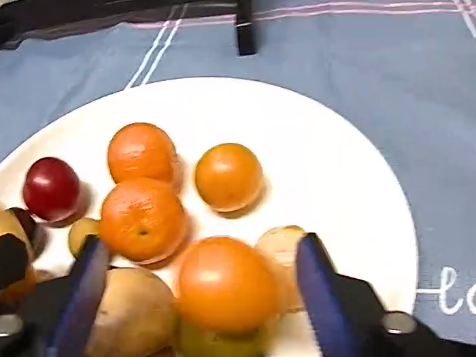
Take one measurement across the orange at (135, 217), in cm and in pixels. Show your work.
Physical size ≈ 4.5 cm
Endpoints: (101, 206), (186, 234)
Size in the image = √((186 − 101)² + (234 − 206)²) = 89 px
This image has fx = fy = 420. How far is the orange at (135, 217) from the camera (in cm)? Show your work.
Distance = focal length × physical size / size in the image = 420 × 4.5 / 89 = 21.2 cm
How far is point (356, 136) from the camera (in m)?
0.217
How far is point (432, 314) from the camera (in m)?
0.164
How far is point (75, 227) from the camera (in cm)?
21.8
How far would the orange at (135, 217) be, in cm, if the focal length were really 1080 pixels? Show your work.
Distance = focal length × physical size / size in the image = 1080 × 4.5 / 89 = 54.6 cm
